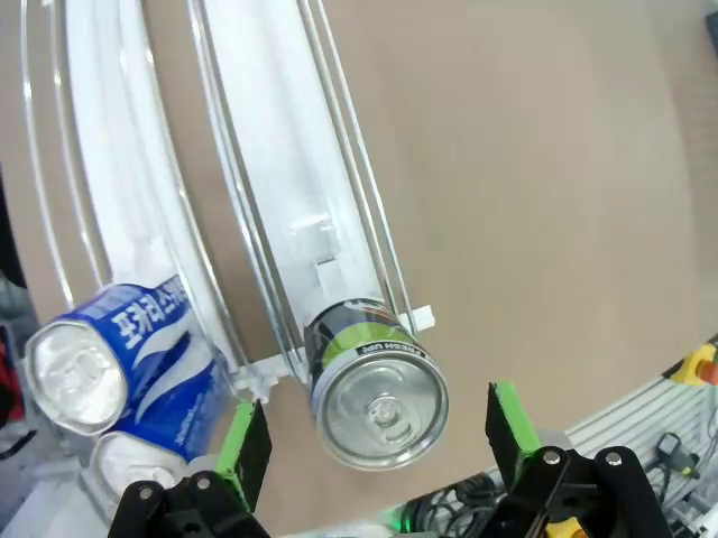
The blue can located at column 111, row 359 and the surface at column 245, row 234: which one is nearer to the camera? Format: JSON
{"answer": "blue can located at column 111, row 359"}
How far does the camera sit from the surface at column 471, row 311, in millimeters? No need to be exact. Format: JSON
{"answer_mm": 313}
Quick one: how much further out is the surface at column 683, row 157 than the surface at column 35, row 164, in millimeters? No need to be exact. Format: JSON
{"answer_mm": 102}
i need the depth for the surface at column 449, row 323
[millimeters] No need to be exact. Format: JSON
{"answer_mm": 311}
